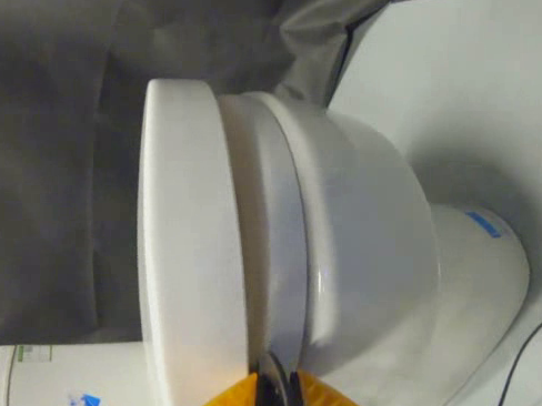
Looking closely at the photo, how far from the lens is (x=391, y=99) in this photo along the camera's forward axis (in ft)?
2.265

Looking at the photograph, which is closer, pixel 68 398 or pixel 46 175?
pixel 68 398

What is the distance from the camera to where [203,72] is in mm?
845

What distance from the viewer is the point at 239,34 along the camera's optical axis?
0.809 m

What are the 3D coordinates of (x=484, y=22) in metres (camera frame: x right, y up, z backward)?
(0.357, 0.368, -0.451)

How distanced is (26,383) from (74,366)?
9.8 centimetres

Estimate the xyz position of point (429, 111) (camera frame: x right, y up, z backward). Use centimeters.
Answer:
(28.1, 19.5, -58.2)

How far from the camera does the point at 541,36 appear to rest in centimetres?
34.9

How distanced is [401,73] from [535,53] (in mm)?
325

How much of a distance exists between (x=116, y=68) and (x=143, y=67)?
0.229 feet

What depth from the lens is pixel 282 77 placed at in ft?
3.022

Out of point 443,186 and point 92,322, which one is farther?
point 92,322

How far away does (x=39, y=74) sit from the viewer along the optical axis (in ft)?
2.170

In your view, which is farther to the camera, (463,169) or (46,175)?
(46,175)

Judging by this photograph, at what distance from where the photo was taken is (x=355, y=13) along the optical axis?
72.6 cm

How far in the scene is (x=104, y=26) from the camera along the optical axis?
2.208ft

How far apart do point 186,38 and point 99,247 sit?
2.212 feet
